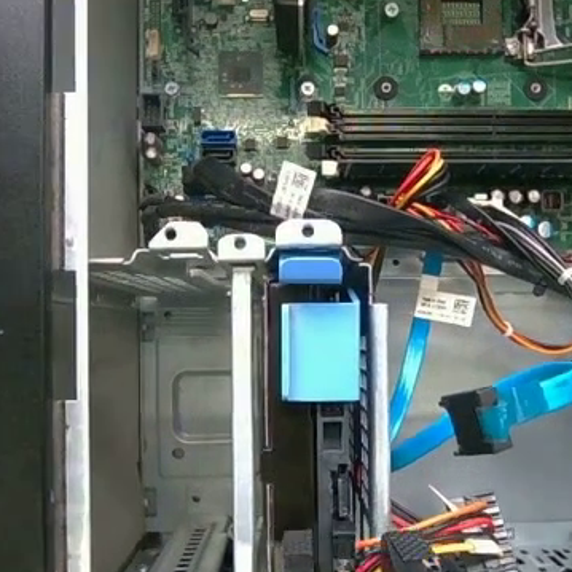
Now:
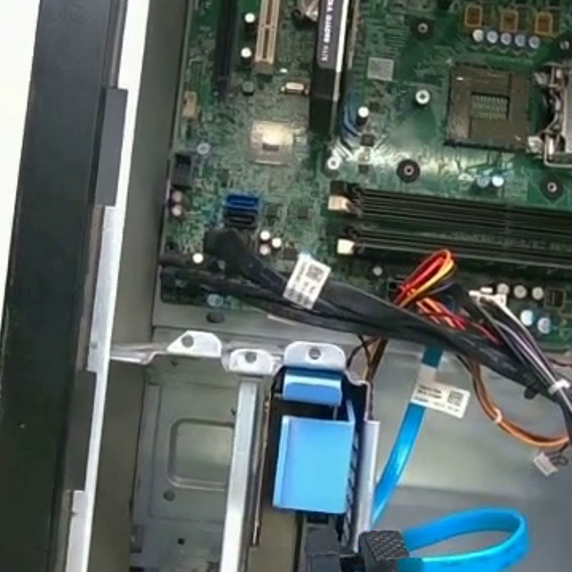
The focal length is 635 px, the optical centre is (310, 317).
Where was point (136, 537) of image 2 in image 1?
[148, 501]
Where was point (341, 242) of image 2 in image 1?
[325, 164]
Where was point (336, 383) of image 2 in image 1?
[335, 260]
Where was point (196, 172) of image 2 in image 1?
[167, 114]
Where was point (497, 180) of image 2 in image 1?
[479, 86]
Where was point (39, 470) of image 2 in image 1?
[24, 381]
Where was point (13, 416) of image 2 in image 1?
out of view
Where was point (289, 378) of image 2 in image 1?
[283, 259]
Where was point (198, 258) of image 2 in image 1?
[179, 198]
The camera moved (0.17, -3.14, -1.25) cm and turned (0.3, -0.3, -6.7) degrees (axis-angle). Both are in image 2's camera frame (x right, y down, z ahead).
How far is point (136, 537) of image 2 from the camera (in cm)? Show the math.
In image 1: (148, 501)
Lens distortion: small
Corrected for the turn = (148, 501) rotated by (-0.3, 0.3, 6.7) degrees = (131, 484)
Shift in y = 484 − 537 = -53 px
Pixels from centre = 484 − 317 = 167 px
Depth = (focal length × move down − pixels from centre × move ahead) ÷ shift = (635 × (-3.14) − 167 × (-1.25)) ÷ (-53) = (-1993.9 − (-208.75)) ÷ (-53) = -1785.15 ÷ (-53) = 33.7 cm
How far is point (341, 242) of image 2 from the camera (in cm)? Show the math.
In image 1: (325, 164)
Lens distortion: small
Corrected for the turn = (325, 164) rotated by (-0.3, 0.3, 6.7) degrees = (346, 170)
Shift in y = 170 − 242 = -72 px
Pixels from centre = 170 − 317 = -147 px
Depth = (focal length × move down − pixels from centre × move ahead) ÷ shift = (635 × (-3.14) − (-147) × (-1.25)) ÷ (-72) = (-1993.9 − 183.75) ÷ (-72) = -2177.65 ÷ (-72) = 30.2 cm
